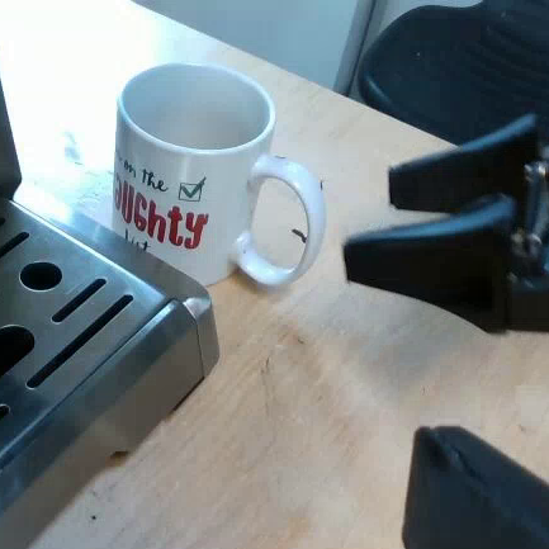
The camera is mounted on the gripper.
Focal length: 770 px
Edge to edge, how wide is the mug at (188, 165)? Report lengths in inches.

I'd say 4.1 inches.

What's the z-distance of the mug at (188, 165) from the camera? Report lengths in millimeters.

Its depth is about 364 millimeters.

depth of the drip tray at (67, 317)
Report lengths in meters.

0.331 meters or so.

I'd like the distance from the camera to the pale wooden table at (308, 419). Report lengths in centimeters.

About 38.0 centimeters from the camera.

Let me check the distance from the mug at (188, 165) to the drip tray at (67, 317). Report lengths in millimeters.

Best guess: 95 millimeters.

